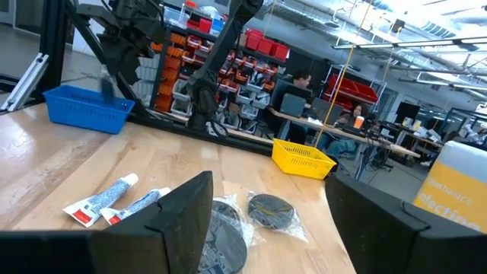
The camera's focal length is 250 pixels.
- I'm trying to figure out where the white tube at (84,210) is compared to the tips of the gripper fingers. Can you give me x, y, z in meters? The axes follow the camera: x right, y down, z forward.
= (-0.201, 0.065, 0.180)
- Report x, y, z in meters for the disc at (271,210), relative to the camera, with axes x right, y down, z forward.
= (0.043, 0.120, 0.417)
